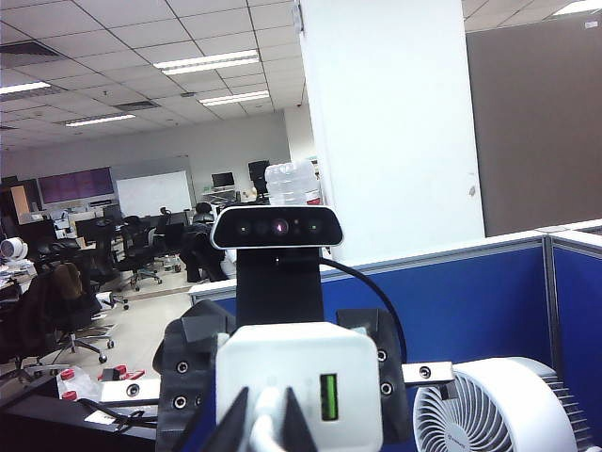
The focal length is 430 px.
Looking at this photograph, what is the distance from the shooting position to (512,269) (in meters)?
0.688

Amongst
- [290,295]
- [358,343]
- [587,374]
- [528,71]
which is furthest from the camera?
[528,71]

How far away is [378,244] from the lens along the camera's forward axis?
175.7 centimetres

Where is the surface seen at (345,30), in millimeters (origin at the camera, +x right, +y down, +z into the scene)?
(158, -781, 1730)

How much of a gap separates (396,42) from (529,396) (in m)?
1.518

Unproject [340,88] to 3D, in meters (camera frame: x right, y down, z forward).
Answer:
(0.141, -0.553, 1.747)

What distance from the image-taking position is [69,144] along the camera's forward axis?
5.289 m

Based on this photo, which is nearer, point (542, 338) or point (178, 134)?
point (542, 338)

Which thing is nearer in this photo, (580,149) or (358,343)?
(358,343)

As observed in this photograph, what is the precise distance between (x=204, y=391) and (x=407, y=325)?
53.7 cm

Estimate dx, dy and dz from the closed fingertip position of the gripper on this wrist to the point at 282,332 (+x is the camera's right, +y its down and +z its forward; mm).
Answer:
(3, -11, 10)

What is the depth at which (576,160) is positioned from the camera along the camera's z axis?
1671 mm

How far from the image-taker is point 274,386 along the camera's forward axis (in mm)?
98

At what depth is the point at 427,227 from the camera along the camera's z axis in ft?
5.705

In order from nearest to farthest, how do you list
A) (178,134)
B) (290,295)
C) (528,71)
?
(290,295)
(528,71)
(178,134)

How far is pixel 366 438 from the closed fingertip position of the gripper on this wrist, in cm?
2.6

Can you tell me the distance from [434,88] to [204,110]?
400.0 cm

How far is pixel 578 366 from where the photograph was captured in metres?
0.663

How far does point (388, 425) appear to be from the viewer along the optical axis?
196mm

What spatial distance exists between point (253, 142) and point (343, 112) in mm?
3708

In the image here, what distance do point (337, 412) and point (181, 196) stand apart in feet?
17.074

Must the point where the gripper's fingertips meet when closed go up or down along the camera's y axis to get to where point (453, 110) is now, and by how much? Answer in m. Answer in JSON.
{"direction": "up", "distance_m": 0.491}

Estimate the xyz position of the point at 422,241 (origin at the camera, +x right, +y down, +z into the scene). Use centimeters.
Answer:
(47.4, 6.9, 174.3)

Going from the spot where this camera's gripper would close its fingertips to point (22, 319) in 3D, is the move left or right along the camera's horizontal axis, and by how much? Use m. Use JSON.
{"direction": "left", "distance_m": 1.710}

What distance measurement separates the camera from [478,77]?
5.478ft

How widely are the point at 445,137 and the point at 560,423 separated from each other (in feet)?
4.476

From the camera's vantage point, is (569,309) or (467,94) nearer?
(569,309)
